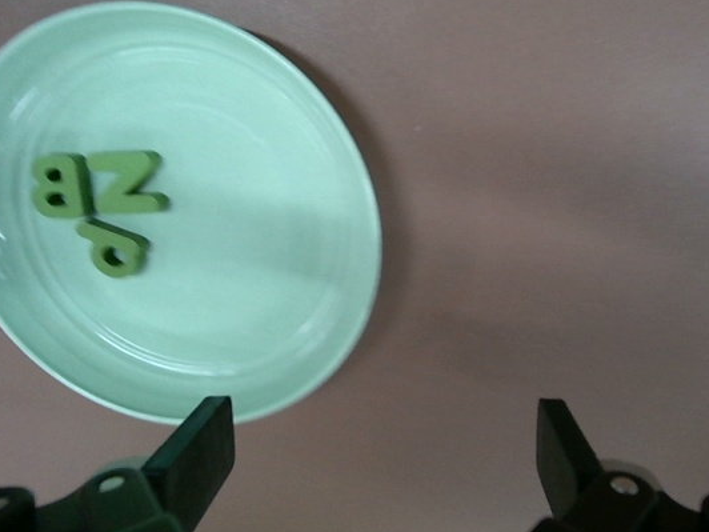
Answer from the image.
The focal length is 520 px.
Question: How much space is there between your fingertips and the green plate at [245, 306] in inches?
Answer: 5.1

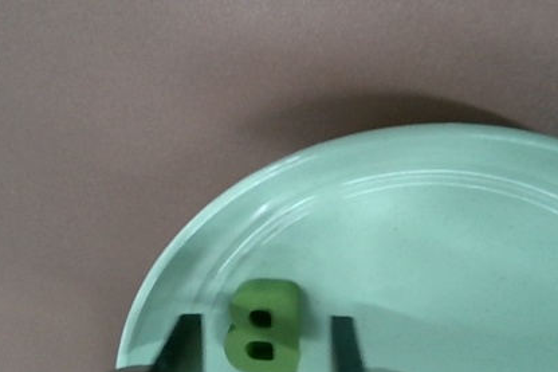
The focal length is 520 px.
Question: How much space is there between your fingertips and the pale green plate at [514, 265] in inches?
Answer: 3.3

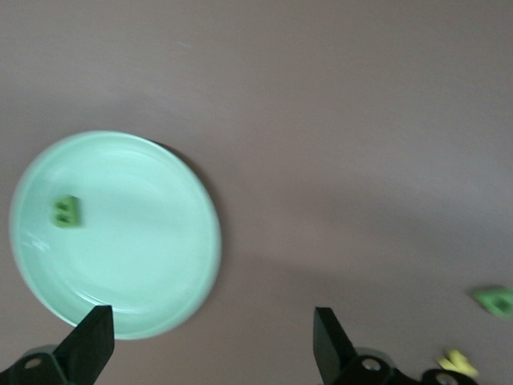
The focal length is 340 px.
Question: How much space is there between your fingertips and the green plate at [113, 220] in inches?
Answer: 8.3

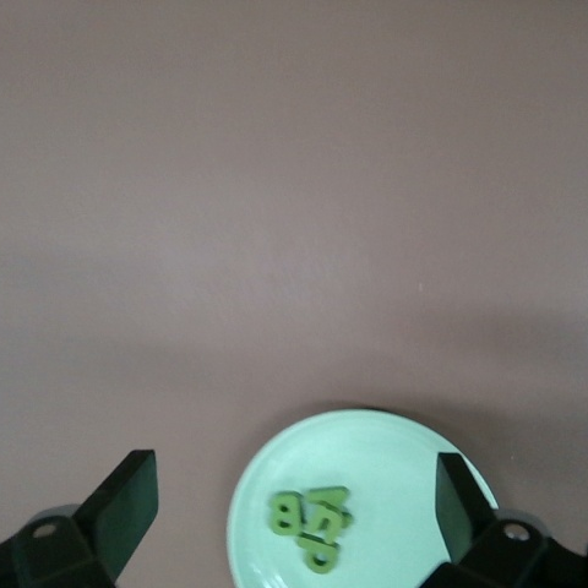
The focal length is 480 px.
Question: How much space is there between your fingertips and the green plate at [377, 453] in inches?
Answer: 8.1

